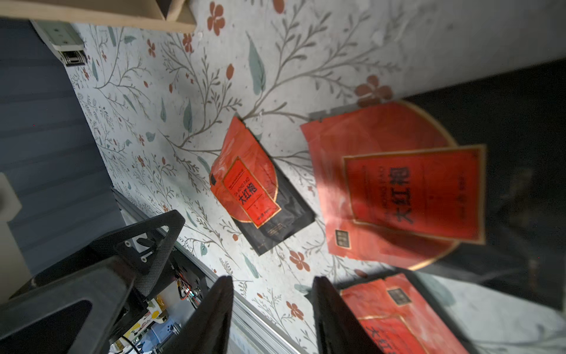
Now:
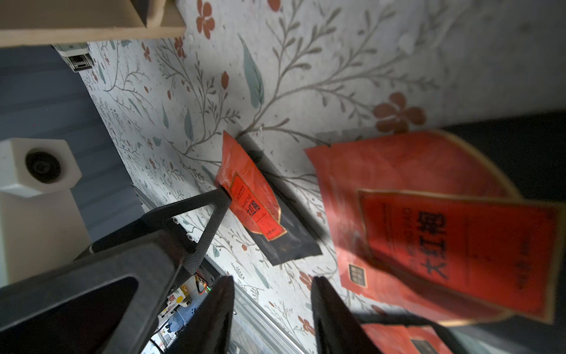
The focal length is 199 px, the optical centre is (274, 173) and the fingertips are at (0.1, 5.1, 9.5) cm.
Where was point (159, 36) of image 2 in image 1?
[173, 30]
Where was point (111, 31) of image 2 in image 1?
[134, 19]
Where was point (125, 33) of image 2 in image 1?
[146, 22]
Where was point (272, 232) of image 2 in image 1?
[264, 215]
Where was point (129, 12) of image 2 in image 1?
[151, 5]
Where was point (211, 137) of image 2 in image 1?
[210, 126]
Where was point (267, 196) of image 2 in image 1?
[266, 175]
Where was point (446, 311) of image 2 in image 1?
[413, 255]
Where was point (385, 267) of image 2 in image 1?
[365, 225]
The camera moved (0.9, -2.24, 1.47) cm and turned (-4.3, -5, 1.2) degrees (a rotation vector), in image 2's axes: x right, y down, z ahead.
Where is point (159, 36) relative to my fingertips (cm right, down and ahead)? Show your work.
In image 1: (173, 30)
Lens distortion: small
Corrected for the turn = (173, 30) rotated by (4.3, 5, -1.2) degrees = (186, 15)
Disparity in x = 186 - 159 = 27 px
Pixels from centre = 186 - 274 = -88 px
Depth = (focal length * move right - pixels from centre * move ahead) / disparity = (199 * 0.9 - (-88) * 1.47) / 27 = (179.1 - (-129.36)) / 27 = 308.46 / 27 = 11.4 cm
Right of the camera: about -6.6 cm
Down from the camera: about -7.3 cm
Offset = (right, down, depth) - fingertips = (-6.6, -7.3, 11.4) - (0.1, 5.1, 9.5) = (-6.7, -12.4, 1.9) cm
If I closed now, would that point be between the fingertips? no
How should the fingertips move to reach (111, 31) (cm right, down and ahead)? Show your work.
In image 1: (134, 19)
Lens distortion: small
Corrected for the turn = (134, 19) rotated by (4.3, 5, -1.2) degrees = (148, 7)
Disparity in x = 148 - 111 = 37 px
Pixels from centre = 148 - 274 = -126 px
Depth = (focal length * move right - pixels from centre * move ahead) / disparity = (199 * 0.9 - (-126) * 1.47) / 37 = (179.1 - (-185.22)) / 37 = 364.32 / 37 = 9.8 cm
Right of the camera: about -8.1 cm
Down from the camera: about -6.6 cm
Offset = (right, down, depth) - fingertips = (-8.1, -6.6, 9.8) - (0.1, 5.1, 9.5) = (-8.2, -11.7, 0.3) cm
If I closed now, would that point be between the fingertips? no
